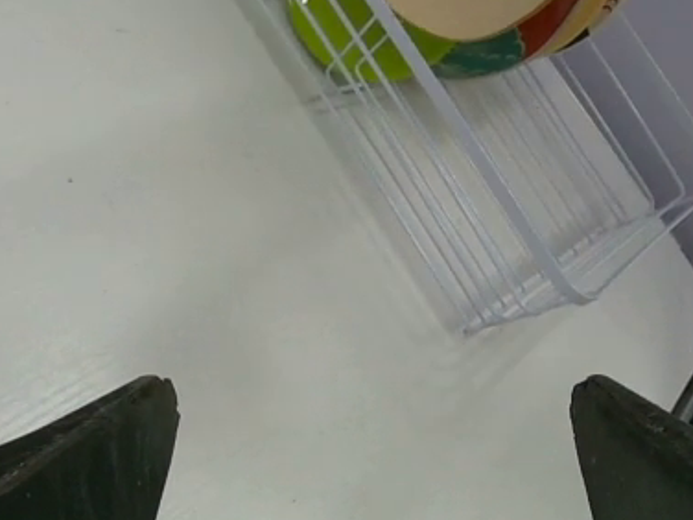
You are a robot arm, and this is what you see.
How far does the small green plate at <362, 37> lie from the point of view of this shot? Answer: 506 mm
Roughly how far is the small green plate at <362, 37> from pixel <629, 39> in the actual scene? Answer: 396 mm
Report the depth value at pixel <629, 509>. Answer: 107 mm
Estimate depth: pixel <572, 144>. Answer: 712 mm
For this image, determine the depth of pixel <629, 39>. Answer: 762 mm
